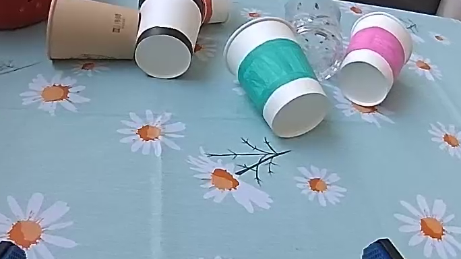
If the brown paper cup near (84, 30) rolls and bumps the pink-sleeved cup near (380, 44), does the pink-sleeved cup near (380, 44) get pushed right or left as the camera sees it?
right
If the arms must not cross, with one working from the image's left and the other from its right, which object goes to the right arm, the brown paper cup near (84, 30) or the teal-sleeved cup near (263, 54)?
the teal-sleeved cup
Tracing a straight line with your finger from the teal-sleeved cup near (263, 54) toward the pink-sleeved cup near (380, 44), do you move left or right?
right
